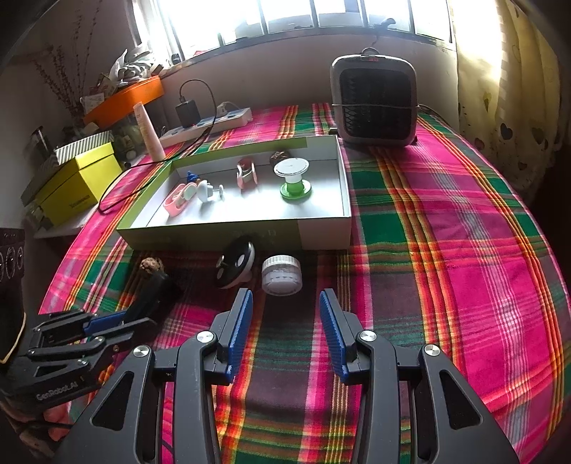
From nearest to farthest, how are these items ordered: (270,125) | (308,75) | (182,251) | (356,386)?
(356,386) → (182,251) → (270,125) → (308,75)

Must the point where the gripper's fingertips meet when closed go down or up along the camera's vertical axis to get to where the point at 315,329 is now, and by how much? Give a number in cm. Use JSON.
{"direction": "down", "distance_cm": 2.2}

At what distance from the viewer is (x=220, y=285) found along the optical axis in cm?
15.6

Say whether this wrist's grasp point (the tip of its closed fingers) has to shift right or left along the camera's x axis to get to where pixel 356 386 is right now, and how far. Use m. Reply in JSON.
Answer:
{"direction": "right", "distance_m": 0.042}

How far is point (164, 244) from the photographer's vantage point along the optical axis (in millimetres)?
196

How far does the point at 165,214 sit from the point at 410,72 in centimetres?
36.3

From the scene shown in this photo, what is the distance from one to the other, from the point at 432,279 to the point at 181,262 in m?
0.218

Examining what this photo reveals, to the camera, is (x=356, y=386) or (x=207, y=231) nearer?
(x=356, y=386)

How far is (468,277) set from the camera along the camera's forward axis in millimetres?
127

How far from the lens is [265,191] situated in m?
0.239

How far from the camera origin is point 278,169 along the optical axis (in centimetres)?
20.6

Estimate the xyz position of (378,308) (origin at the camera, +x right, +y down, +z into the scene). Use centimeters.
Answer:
(6.3, 4.7, 13.3)

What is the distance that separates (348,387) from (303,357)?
0.034 m

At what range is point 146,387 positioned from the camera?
0.048 meters

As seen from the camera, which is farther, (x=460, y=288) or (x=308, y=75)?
(x=308, y=75)

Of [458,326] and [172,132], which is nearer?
[458,326]

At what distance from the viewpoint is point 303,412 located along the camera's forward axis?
0.321 feet

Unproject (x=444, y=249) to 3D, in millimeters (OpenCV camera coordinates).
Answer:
(135, 9, 149)

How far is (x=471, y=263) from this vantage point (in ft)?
0.437

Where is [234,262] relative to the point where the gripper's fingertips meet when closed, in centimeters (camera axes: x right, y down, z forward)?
(-3.6, -2.0, 2.4)

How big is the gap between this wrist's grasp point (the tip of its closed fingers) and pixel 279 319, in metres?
0.023

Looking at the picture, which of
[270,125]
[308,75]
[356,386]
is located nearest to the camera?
[356,386]

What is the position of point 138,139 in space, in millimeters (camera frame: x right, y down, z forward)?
(-432, -296, 498)

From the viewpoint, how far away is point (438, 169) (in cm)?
22.2

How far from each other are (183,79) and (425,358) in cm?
79.3

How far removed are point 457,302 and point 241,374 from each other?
158mm

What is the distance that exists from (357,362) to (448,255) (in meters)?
0.137
